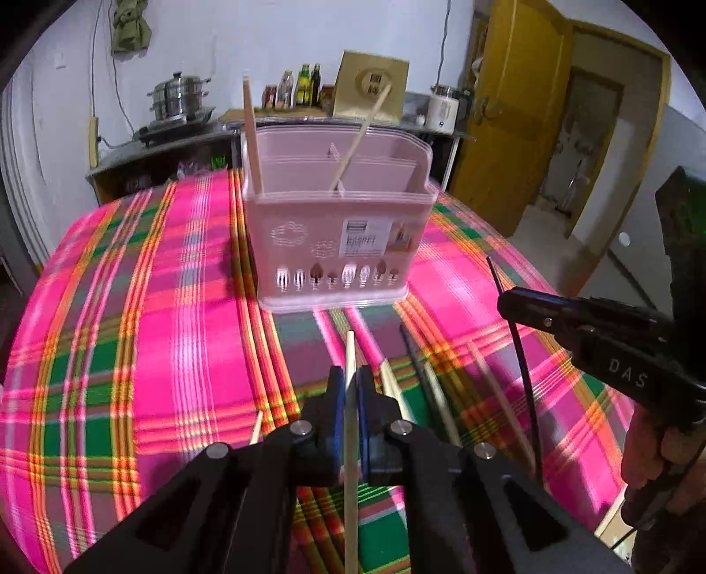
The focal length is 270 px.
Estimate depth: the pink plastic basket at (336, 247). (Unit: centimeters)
20.5 centimeters.
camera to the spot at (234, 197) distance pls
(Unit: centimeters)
It's roughly 38.4 centimeters from the lens.
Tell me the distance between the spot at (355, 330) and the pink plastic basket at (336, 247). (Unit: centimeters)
Approximately 7.3 centimeters.
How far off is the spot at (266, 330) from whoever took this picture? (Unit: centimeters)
It's roughly 22.2 centimeters from the lens.
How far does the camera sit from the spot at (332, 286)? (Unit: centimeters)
I'd say 23.7 centimeters.
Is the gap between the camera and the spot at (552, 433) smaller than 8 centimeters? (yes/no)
No
